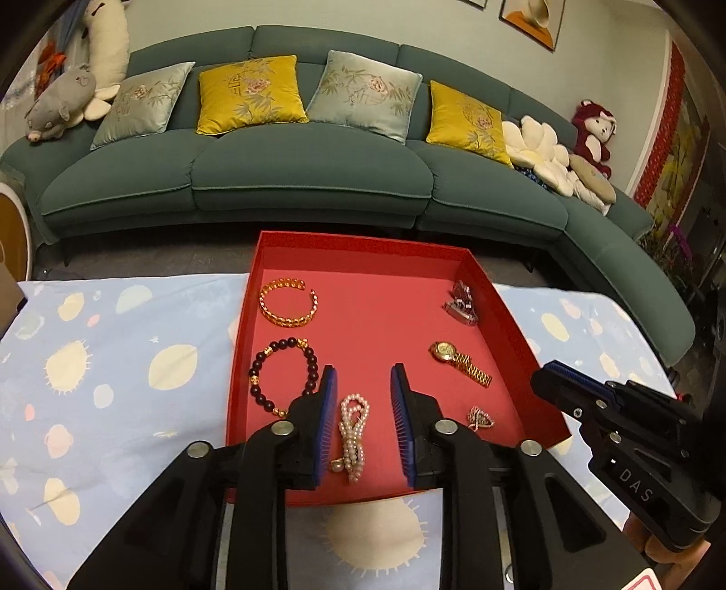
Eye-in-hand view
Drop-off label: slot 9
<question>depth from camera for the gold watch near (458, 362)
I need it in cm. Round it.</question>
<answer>Roughly 25 cm</answer>
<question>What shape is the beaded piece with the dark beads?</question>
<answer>It is roughly a circular ring.</answer>
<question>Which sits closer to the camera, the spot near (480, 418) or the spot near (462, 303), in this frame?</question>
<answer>The spot near (480, 418)</answer>
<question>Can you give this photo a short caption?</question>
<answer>Jewelry in a box before a robot gripper</answer>
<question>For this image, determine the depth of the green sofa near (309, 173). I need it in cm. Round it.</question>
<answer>Roughly 68 cm</answer>
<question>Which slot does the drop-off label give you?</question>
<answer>The label gives slot 9.</answer>
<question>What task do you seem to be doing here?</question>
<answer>I seem to be picking up or sorting pieces of jewelry.</answer>
